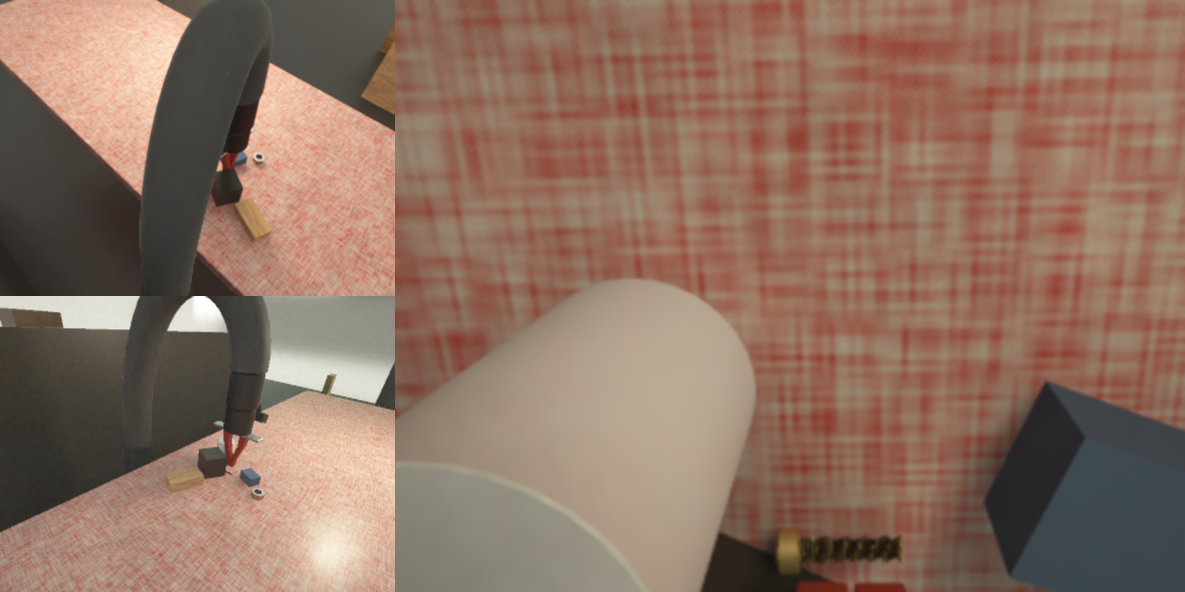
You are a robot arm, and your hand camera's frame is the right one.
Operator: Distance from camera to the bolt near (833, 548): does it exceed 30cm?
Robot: no
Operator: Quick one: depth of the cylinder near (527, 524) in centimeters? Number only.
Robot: 6.5
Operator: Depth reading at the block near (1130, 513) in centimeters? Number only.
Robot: 10.8
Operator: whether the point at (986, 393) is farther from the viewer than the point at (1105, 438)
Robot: yes
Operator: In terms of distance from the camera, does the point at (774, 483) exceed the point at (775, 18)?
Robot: yes
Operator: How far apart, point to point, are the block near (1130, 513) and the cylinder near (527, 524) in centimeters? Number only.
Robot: 9.5
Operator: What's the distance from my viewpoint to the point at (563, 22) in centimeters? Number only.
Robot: 11.6
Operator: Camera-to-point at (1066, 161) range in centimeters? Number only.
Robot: 11.5
